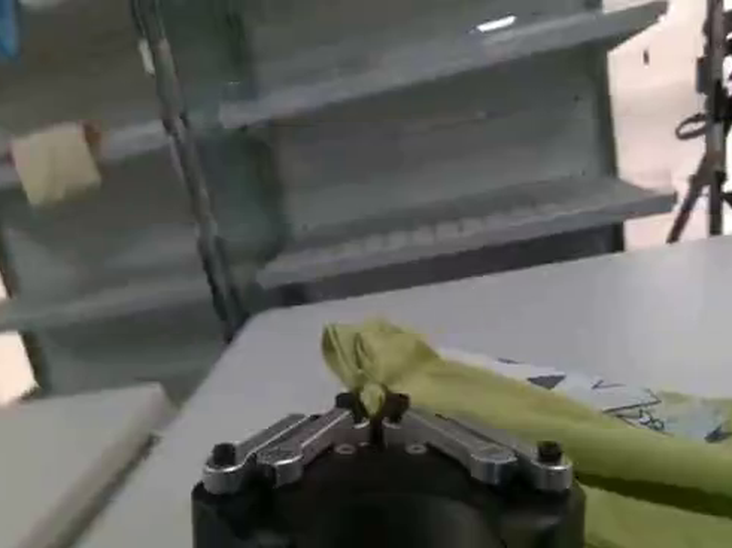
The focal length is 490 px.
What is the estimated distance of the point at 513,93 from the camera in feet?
4.321

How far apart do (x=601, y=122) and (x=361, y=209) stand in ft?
2.214

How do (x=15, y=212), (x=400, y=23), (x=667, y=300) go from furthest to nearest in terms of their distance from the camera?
(x=15, y=212), (x=400, y=23), (x=667, y=300)

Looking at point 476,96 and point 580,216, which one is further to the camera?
point 476,96

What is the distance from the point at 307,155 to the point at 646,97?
91.6cm

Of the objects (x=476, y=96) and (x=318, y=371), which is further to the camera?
(x=476, y=96)

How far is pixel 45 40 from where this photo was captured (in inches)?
48.97

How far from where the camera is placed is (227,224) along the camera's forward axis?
3.436ft

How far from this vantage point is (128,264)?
1.531 m

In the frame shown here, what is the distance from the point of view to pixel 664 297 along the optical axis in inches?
18.00

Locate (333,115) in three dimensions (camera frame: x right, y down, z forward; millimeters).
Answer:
(-93, -436, 1357)

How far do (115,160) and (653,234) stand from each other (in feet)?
4.739

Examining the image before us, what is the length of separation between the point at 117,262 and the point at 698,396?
62.47 inches

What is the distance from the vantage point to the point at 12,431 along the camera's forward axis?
45.2 cm

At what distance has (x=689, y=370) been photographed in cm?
34.3

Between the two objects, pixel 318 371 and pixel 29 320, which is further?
pixel 29 320

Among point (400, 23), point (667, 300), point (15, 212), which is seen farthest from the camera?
point (15, 212)

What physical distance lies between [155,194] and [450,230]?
90.9 centimetres

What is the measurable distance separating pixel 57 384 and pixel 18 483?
1.520m

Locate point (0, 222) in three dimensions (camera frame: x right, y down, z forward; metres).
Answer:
(-1.179, -0.166, 1.517)

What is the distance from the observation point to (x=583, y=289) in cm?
50.9

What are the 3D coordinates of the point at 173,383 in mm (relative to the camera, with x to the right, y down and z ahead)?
(-628, 357, 1564)

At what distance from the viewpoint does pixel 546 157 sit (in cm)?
135.5
